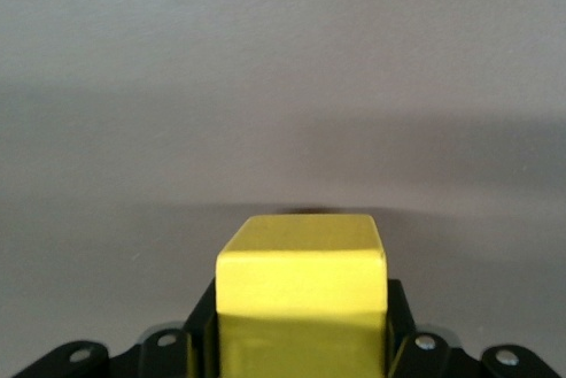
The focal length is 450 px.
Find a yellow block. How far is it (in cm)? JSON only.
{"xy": [302, 278], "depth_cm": 12.7}
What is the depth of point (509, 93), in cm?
18.4
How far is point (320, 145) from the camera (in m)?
0.190
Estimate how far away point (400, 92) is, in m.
0.185
